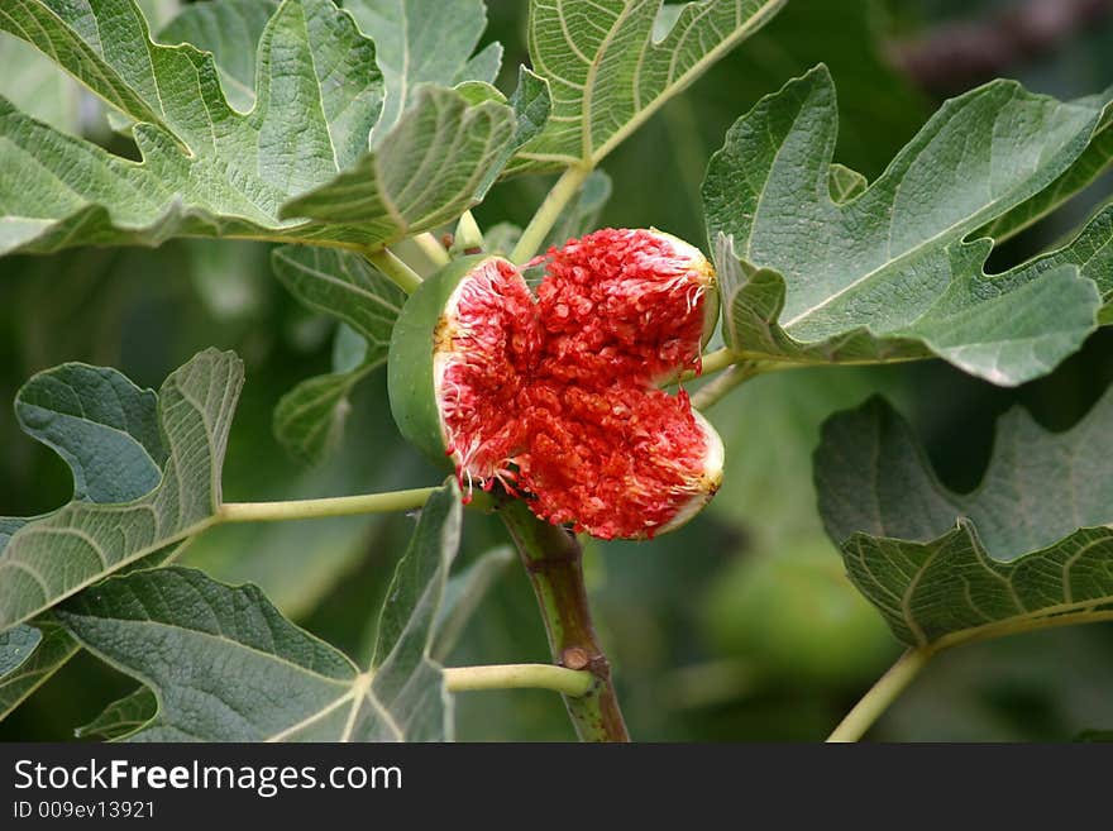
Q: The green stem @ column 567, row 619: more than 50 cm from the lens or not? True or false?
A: False.
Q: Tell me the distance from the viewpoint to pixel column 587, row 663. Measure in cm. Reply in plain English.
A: The depth is 36.5 cm.
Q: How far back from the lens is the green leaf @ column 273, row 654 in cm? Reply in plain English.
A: 35.7 cm, roughly.
